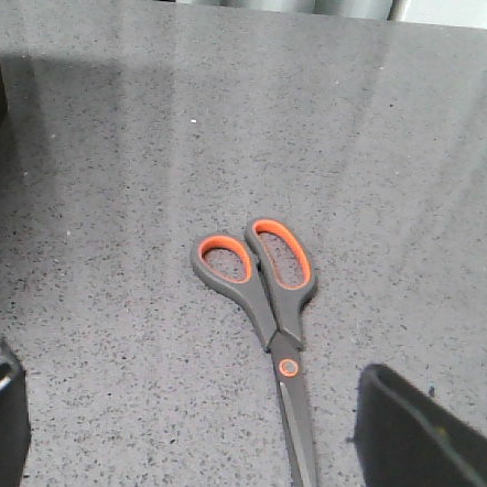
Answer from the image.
Input: would 10 cm of forward travel leave the gripper short of the scissors
Yes or no?
Output: Yes
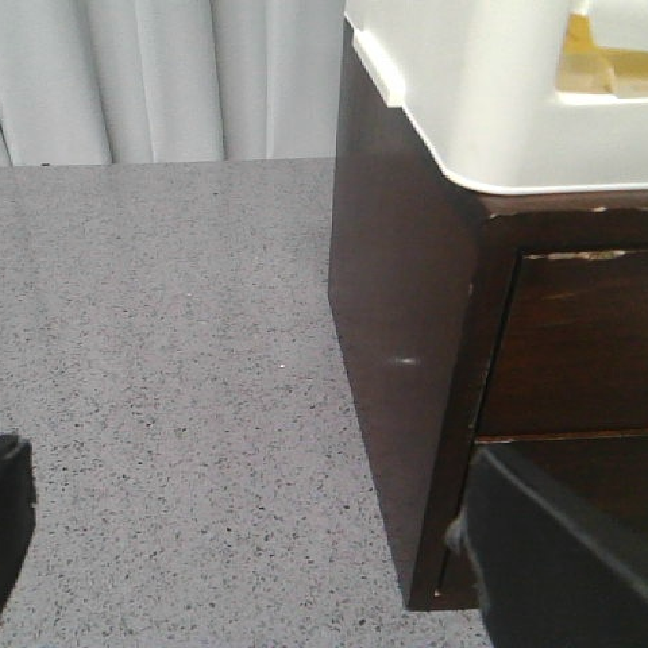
Input: would 6 cm of forward travel leave the gripper short of the drawer at pixel column 581, row 367
Yes or no?
Output: Yes
